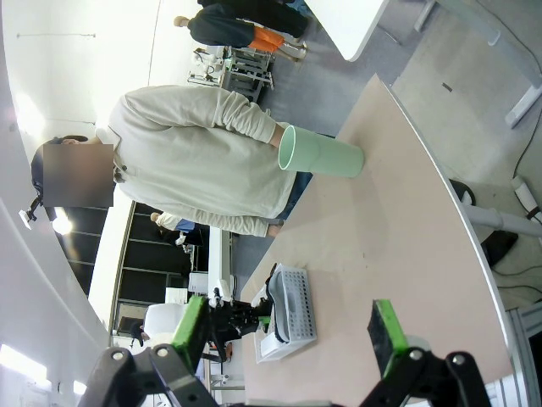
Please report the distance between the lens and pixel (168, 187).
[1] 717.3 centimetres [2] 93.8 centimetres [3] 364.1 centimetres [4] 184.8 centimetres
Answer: 2
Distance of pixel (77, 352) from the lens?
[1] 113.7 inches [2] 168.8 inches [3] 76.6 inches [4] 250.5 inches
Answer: 1
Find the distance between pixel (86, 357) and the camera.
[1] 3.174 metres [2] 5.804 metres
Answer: 1
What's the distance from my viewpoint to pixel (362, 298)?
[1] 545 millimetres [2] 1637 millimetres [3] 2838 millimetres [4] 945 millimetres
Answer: 1
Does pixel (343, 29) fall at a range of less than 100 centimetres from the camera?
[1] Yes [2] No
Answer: 1
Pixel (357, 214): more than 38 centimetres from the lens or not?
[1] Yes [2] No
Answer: 1
